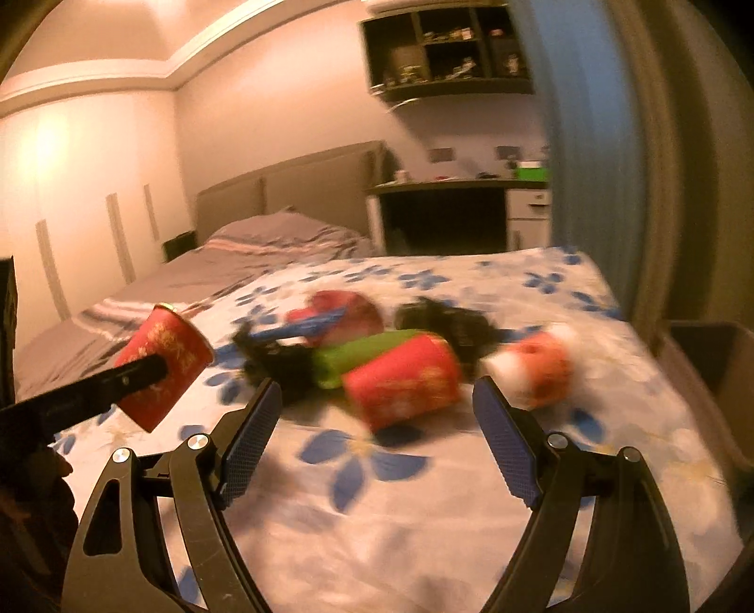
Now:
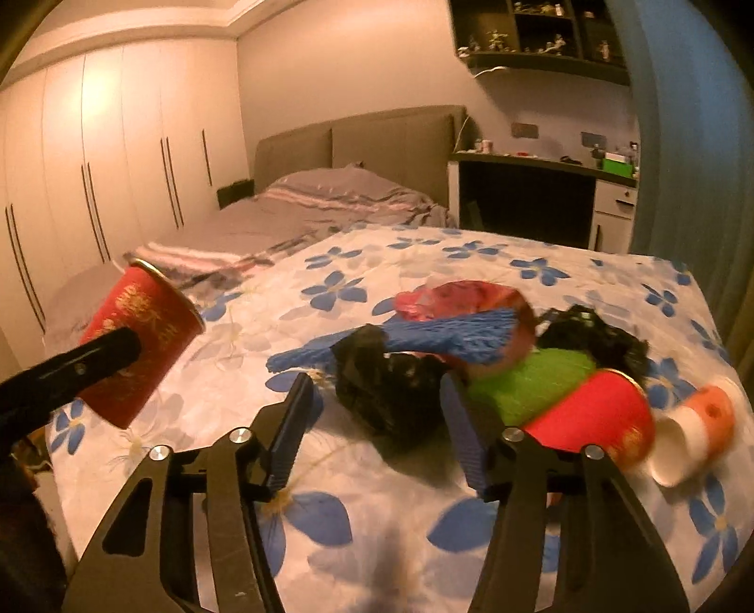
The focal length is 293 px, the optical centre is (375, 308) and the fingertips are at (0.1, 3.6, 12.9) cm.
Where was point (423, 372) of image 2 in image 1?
[285, 351]
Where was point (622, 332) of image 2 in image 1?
[462, 310]
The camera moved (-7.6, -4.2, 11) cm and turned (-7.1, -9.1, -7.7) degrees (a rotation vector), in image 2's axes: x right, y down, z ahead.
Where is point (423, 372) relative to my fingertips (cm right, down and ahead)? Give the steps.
Match in image 1: (285, 351)
Lens distortion: too large to triangulate
Depth: about 16.0 cm
Right of the camera = (x - centre x) * depth / focal length = (423 - 375) * 16.0 / 293 = 2.6 cm
Down from the camera = (y - centre y) * depth / focal length = (372 - 308) * 16.0 / 293 = 3.5 cm
Offset = (right, down, depth) - fingertips = (2.6, 3.5, 16.0) - (0.1, 3.6, 12.9) = (2.5, -0.1, 3.1) cm
Would the fingertips close on that exact spot? no
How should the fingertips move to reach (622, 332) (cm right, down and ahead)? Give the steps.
Match in image 1: (462, 310)
Lens distortion: too large to triangulate
Depth: about 19.6 cm
Right of the camera: about 22.7 cm
Down from the camera: about 2.3 cm
Offset = (right, down, depth) - fingertips = (22.7, 2.3, 19.6) - (0.1, 3.6, 12.9) = (22.6, -1.3, 6.7) cm
Would the fingertips close on that exact spot? no
